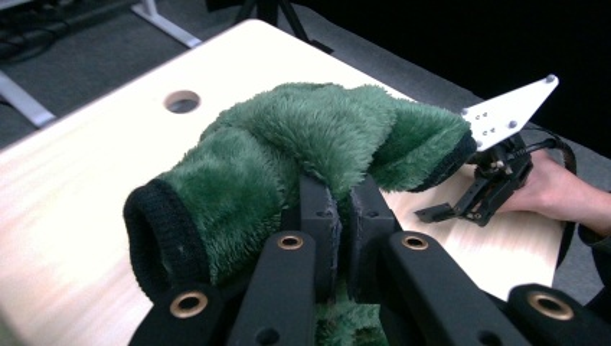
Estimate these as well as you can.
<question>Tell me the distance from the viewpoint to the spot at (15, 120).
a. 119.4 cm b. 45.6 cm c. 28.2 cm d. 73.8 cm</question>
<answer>a.</answer>
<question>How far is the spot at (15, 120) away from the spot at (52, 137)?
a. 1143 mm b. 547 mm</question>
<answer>a.</answer>
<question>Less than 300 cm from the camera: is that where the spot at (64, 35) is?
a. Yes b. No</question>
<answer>a.</answer>
